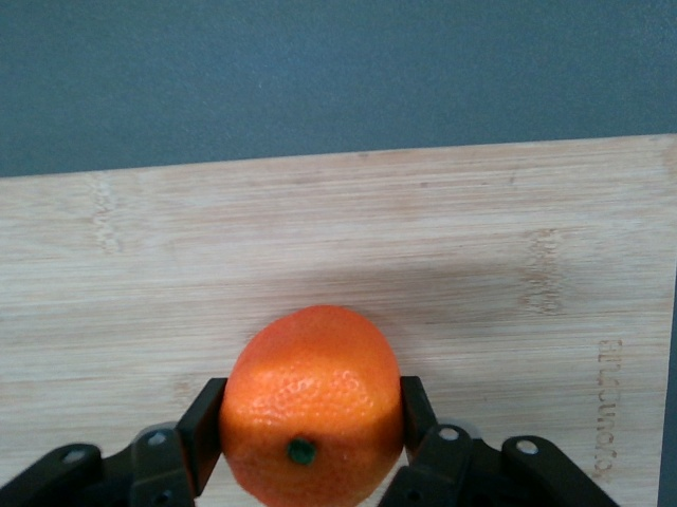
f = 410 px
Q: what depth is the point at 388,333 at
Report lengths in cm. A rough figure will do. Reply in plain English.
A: The distance from the camera to the point at 388,333 is 18 cm.
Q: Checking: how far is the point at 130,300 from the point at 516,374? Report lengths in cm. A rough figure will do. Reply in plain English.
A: Going straight from the point at 130,300 to the point at 516,374 covers 17 cm.
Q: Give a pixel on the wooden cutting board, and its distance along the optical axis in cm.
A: 318,233, 17 cm
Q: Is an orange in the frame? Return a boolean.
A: true
